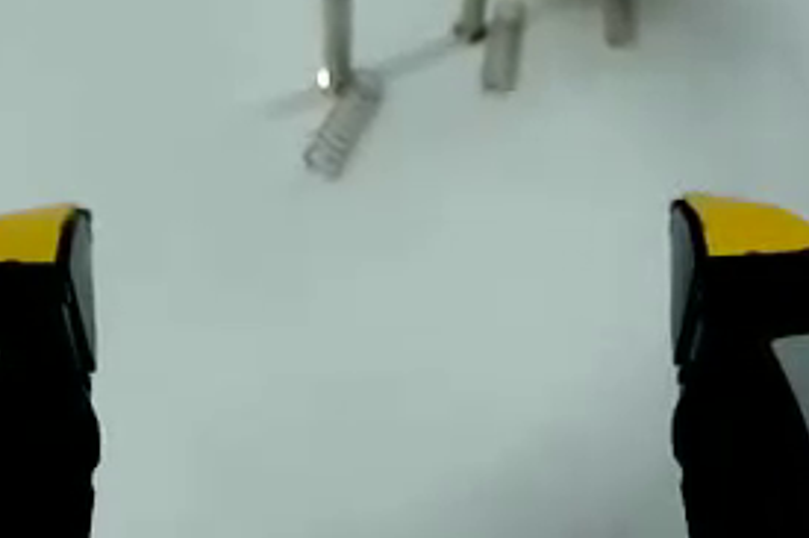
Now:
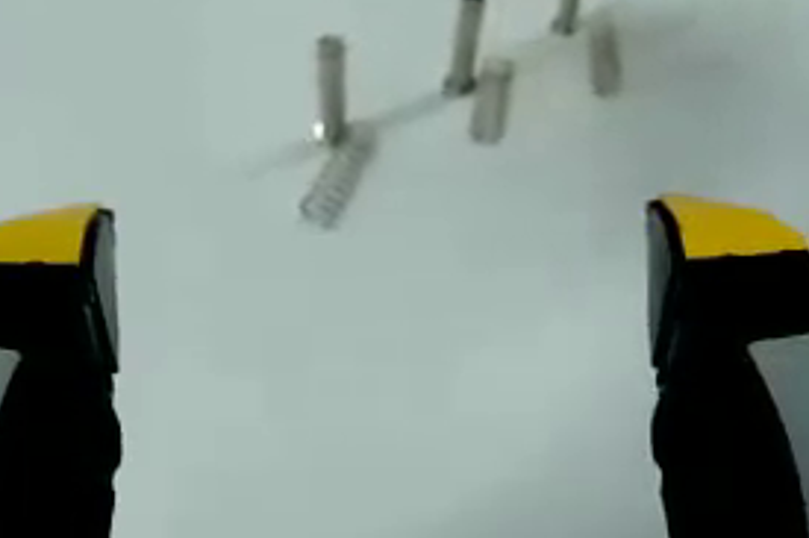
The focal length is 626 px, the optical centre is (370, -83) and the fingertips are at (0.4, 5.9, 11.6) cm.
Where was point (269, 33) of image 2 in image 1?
out of view
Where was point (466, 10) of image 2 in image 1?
out of view
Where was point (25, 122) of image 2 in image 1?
[18, 74]
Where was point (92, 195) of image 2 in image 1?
[73, 186]
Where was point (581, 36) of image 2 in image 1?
out of view
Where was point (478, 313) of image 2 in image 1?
[487, 272]
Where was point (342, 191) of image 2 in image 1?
[346, 141]
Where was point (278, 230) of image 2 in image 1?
[280, 181]
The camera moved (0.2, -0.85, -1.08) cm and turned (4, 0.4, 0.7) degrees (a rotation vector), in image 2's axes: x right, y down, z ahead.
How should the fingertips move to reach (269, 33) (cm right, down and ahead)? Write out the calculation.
Same point in image 1: out of view, so can't triangulate
Estimated depth ≈ 35.0 cm
Right of the camera ≈ -5.8 cm
Down from the camera ≈ 6.6 cm
Offset = (right, down, depth) - fingertips = (-5.8, 6.6, 35.0) - (0.4, 5.9, 11.6) = (-6.2, 0.7, 23.4) cm
Between the fingers? no
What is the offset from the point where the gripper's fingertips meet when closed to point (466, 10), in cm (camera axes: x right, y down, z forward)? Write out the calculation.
Same point in image 1: out of view, so can't triangulate
Estimated depth ≈ 28.9 cm
Right of the camera = (x - centre x) · depth / focal length = (466 - 370) · 28.9 / 626 = 4.4 cm
Down from the camera = (y - centre y) · depth / focal length = (10 - (-83)) · 28.9 / 626 = 4.3 cm
Offset = (right, down, depth) - fingertips = (4.4, 4.3, 28.9) - (0.4, 5.9, 11.6) = (4.0, -1.6, 17.3) cm
Between the fingers? no
